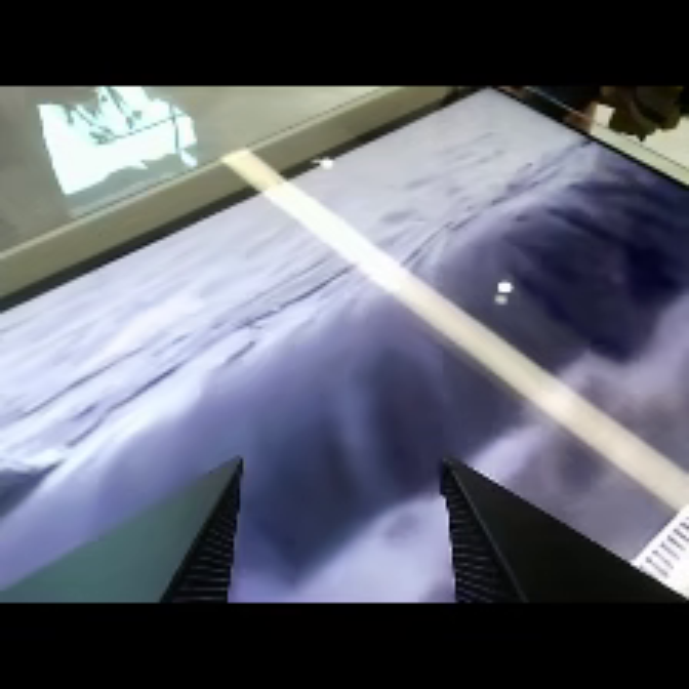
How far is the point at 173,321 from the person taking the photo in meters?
0.765

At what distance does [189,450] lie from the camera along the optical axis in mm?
650

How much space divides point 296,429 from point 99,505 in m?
0.180

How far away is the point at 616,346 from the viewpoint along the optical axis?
0.716 m

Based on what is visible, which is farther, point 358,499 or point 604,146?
point 604,146

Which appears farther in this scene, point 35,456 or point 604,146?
point 604,146

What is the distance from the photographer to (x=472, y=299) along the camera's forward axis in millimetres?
767

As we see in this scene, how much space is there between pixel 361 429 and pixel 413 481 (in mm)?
70

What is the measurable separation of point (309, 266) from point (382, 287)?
88 millimetres

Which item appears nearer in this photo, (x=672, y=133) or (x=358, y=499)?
(x=358, y=499)

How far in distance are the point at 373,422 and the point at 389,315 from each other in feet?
0.464

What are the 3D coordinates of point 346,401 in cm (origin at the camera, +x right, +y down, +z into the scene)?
(2.3, 4.2, 68.4)

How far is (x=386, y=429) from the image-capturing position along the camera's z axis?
0.657 m

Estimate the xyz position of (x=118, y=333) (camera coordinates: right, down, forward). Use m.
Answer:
(-0.208, -0.023, 0.757)

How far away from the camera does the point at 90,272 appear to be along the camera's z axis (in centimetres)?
82.0

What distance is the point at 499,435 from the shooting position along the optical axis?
65.0 centimetres

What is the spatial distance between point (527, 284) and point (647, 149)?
0.886 feet

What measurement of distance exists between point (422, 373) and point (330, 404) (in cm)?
9.4

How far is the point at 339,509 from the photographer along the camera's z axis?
60.5 centimetres

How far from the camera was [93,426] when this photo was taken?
67.1 centimetres

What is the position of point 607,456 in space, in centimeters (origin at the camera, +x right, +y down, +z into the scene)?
(24.4, 8.6, 63.1)
